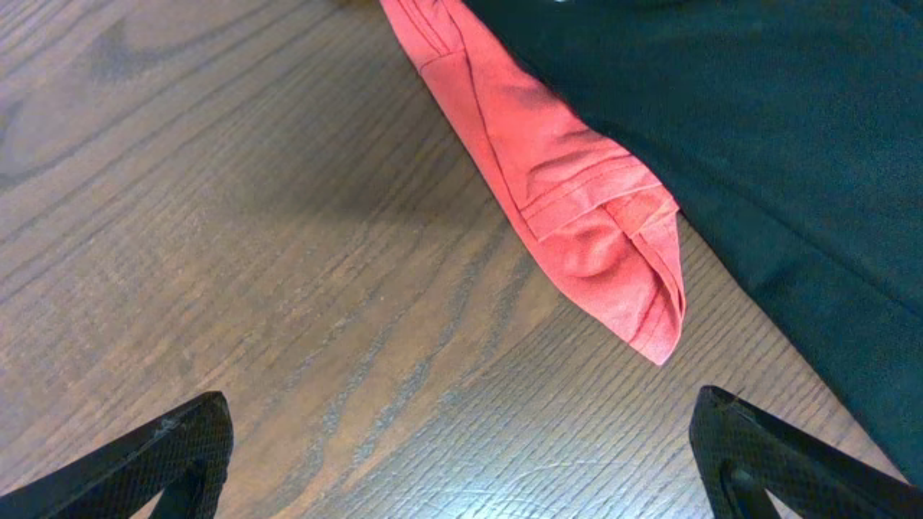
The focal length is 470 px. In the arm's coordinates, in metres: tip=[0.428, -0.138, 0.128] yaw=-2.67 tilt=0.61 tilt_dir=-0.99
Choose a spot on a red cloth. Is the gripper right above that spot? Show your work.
Red cloth: at (587, 203)
Where the gripper would land: (478, 377)
Error right in the picture ≈ 0.051 m
Error up in the picture ≈ 0.080 m
Picture right, in the arm's axes = (cos(yaw), sin(yaw)) = (cos(-2.67), sin(-2.67)) = (-0.891, -0.454)
Picture up, in the arm's axes = (-sin(yaw), cos(yaw)) = (0.454, -0.891)
Move = error right · picture right + error up · picture up = 0.051 · (-0.891, -0.454) + 0.080 · (0.454, -0.891) = (-0.009, -0.094) m
Goal = tip + move = (0.428, -0.138) + (-0.009, -0.094) = (0.419, -0.232) m
Distance to move = √((-0.009)² + (-0.094)²) = 0.094 m
Lined up (within 0.02 m)? 0.094 ≥ 0.02, so no
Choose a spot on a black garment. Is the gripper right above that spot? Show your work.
Black garment: at (754, 92)
Where the gripper would land: (478, 377)
Error right in the picture ≈ 0.136 m
Error up in the picture ≈ 0.137 m
Picture right, in the arm's axes = (cos(yaw), sin(yaw)) = (cos(-2.67), sin(-2.67)) = (-0.891, -0.454)
Picture up, in the arm's axes = (-sin(yaw), cos(yaw)) = (0.454, -0.891)
Move = error right · picture right + error up · picture up = 0.136 · (-0.891, -0.454) + 0.137 · (0.454, -0.891) = (-0.059, -0.184) m
Goal = tip + move = (0.428, -0.138) + (-0.059, -0.184) = (0.369, -0.322) m
Distance to move = √((-0.059)² + (-0.184)²) = 0.193 m
Lined up (within 0.02 m)? 0.193 ≥ 0.02, so no
